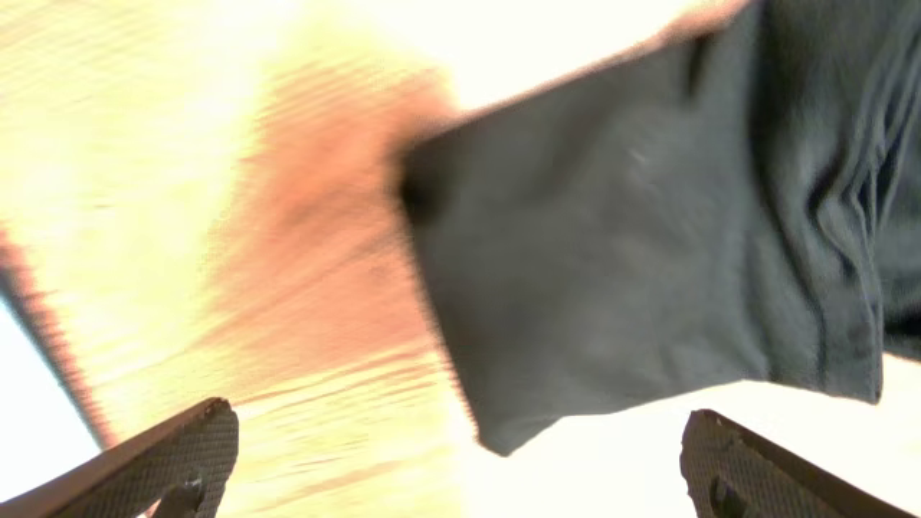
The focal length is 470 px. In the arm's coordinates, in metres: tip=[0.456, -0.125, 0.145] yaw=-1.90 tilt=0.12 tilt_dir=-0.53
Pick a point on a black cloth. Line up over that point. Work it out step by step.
Black cloth: at (667, 215)
Spot straight below the gripper: (453, 230)
Gap right in the picture ≈ 0.107 m
Gap up in the picture ≈ 0.007 m
Picture right, in the arm's axes = (cos(yaw), sin(yaw)) = (cos(-1.90), sin(-1.90)) = (-0.323, -0.946)
Picture up, in the arm's axes = (-sin(yaw), cos(yaw)) = (0.946, -0.323)
Move = gap right × picture right + gap up × picture up = 0.107 × (-0.323, -0.946) + 0.007 × (0.946, -0.323) = (-0.028, -0.103) m
New position = tip + move = (0.456, -0.125) + (-0.028, -0.103) = (0.428, -0.228) m
Distance to move = √((-0.028)² + (-0.103)²) = 0.107 m
Lined up before the move (within 0.02 m)? 0.107 ≥ 0.02, so no
